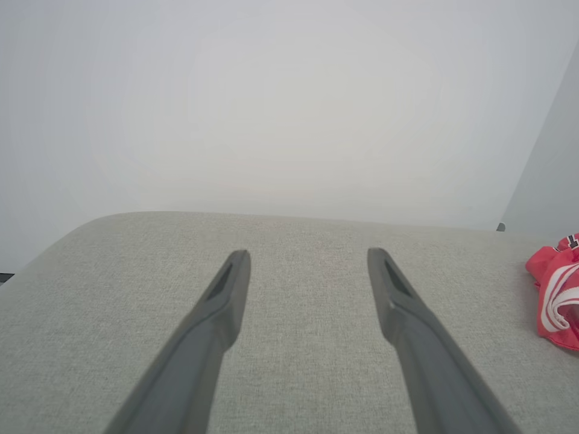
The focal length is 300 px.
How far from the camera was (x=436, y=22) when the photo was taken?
0.517 meters

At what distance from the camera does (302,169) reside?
658 millimetres

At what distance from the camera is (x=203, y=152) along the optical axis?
63.7cm

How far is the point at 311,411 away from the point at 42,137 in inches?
28.02

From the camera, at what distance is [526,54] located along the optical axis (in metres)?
0.544

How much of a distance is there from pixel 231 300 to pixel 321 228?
345 millimetres

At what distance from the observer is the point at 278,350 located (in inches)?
9.99

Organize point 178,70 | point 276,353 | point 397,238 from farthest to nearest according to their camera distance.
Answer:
point 178,70, point 397,238, point 276,353

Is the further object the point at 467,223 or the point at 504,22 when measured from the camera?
the point at 467,223

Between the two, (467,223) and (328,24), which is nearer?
(328,24)

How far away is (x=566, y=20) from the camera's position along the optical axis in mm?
509

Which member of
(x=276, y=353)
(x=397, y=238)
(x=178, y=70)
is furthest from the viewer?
(x=178, y=70)

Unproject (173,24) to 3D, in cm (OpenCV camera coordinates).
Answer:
(-20.4, -33.9, 51.6)

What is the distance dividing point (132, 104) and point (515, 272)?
0.693m

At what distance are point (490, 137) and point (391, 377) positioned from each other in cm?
63.3

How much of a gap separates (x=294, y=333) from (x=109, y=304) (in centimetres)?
18.6

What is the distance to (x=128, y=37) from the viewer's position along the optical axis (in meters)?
0.524

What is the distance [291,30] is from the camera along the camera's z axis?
523 mm

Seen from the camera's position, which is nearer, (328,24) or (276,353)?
(276,353)

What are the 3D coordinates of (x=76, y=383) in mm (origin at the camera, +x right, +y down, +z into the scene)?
(-161, 127, 231)

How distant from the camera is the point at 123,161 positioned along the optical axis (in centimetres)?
64.2

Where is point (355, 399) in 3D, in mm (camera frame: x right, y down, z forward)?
(49, 137, 217)

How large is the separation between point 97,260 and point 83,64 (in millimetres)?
399
